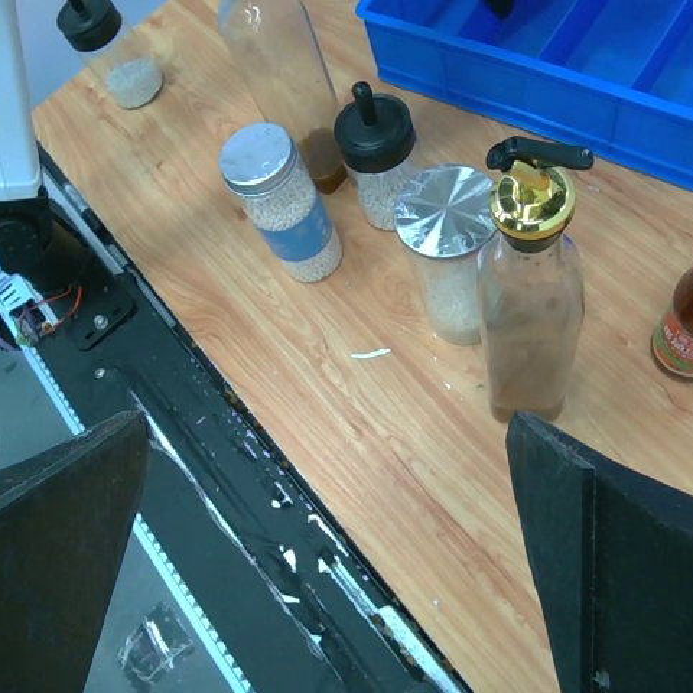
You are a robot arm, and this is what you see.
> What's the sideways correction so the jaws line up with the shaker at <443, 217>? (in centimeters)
Right 6.3 centimeters
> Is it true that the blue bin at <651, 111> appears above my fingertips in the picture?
Yes
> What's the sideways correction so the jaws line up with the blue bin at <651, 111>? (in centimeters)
Right 23.2 centimeters
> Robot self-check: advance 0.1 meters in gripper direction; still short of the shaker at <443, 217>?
Yes
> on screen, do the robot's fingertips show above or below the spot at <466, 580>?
Above
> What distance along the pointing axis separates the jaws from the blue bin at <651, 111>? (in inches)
13.9 inches
